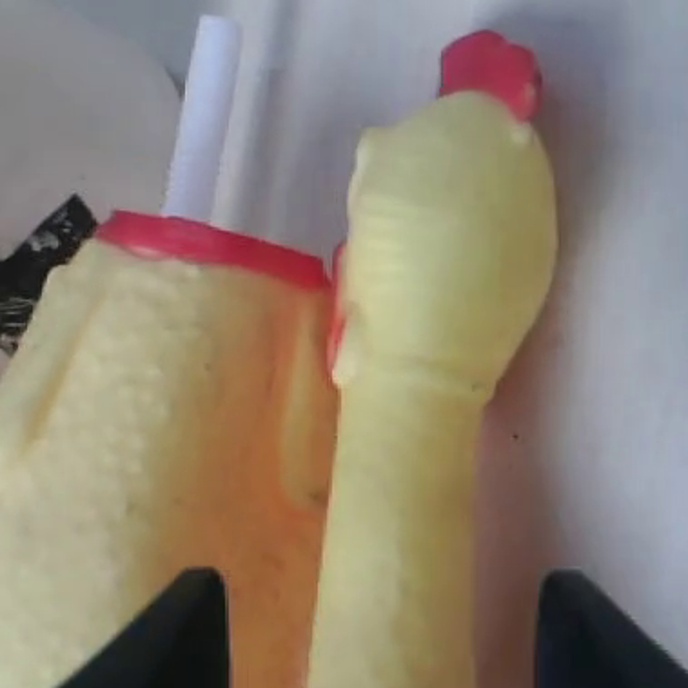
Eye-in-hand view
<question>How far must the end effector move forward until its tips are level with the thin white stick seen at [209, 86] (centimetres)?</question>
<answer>13.6 cm.</answer>
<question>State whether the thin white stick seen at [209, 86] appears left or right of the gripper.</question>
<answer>Left.</answer>
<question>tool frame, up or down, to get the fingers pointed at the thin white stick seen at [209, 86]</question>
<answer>Up.</answer>
